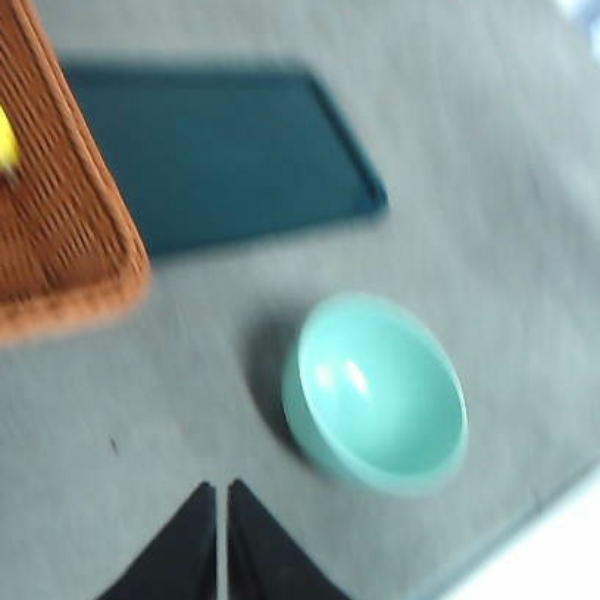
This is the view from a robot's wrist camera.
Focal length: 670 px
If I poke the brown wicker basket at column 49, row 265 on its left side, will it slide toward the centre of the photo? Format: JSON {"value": "yes"}
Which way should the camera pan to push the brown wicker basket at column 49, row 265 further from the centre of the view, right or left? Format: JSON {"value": "right"}
